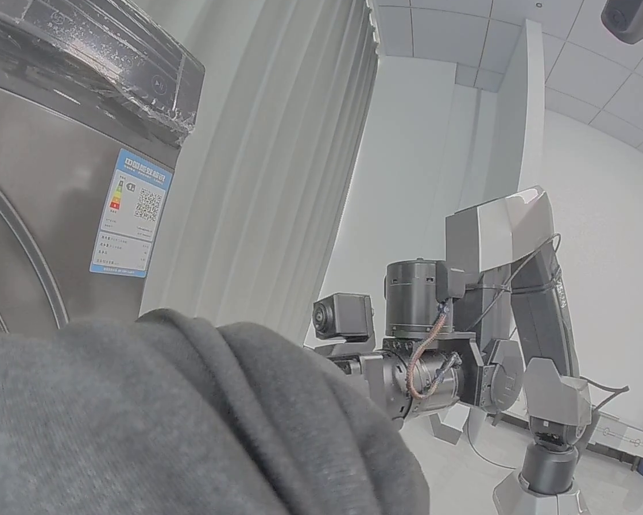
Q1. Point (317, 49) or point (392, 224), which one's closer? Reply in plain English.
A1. Point (317, 49) is nearer.

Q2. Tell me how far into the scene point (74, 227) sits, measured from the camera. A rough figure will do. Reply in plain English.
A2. Its depth is about 0.2 meters.

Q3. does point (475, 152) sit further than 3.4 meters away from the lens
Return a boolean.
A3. false

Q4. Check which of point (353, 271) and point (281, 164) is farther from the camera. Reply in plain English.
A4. That would be point (353, 271).

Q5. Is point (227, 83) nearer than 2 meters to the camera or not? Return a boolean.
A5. true

